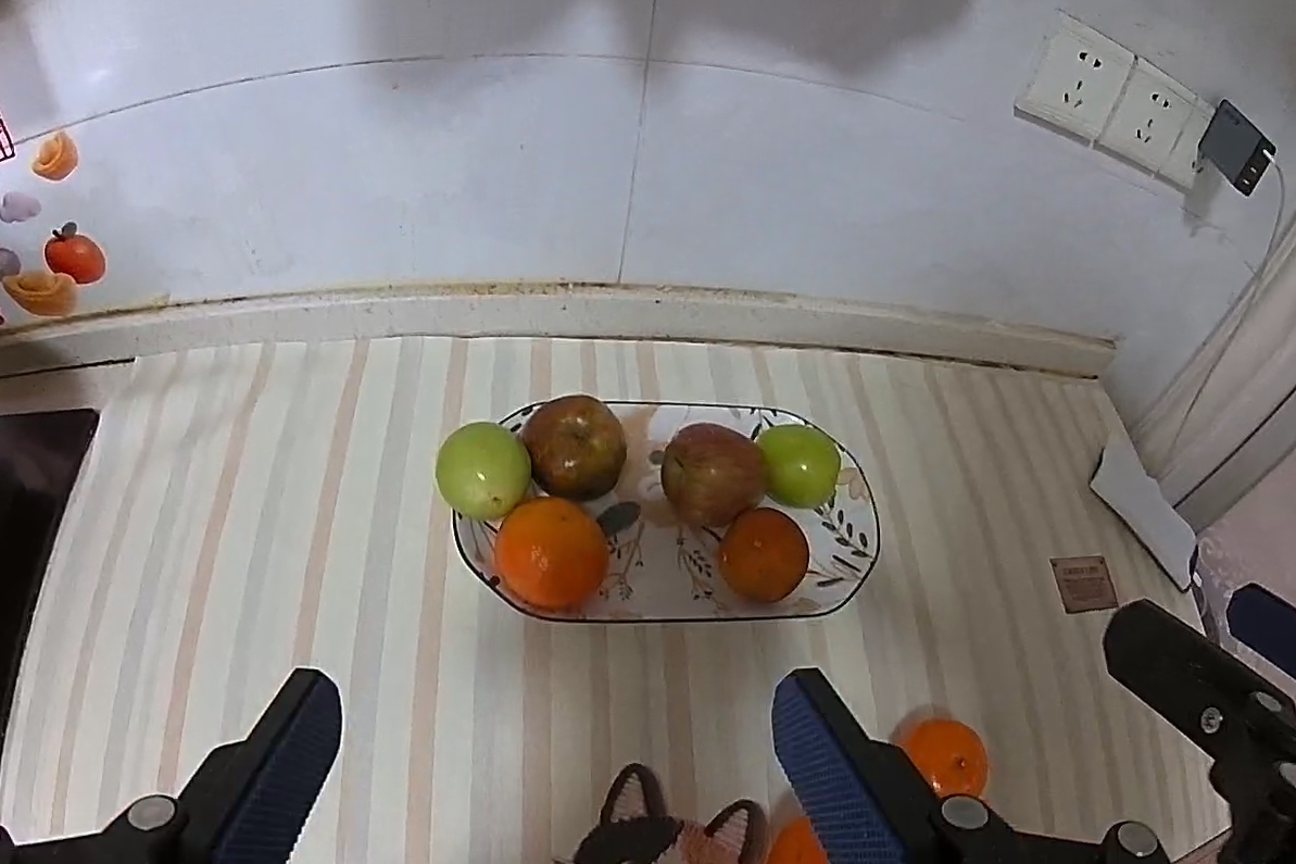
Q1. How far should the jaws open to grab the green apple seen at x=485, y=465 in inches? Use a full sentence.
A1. A grasp on the green apple seen at x=485, y=465 requires a jaw opening of about 2.1in.

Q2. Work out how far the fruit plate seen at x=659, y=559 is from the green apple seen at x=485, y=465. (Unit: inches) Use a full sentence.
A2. The real-world distance between the fruit plate seen at x=659, y=559 and the green apple seen at x=485, y=465 is approximately 5.1in.

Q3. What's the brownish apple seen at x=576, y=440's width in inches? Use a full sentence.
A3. The span of the brownish apple seen at x=576, y=440 from edge to edge is 2.3in.

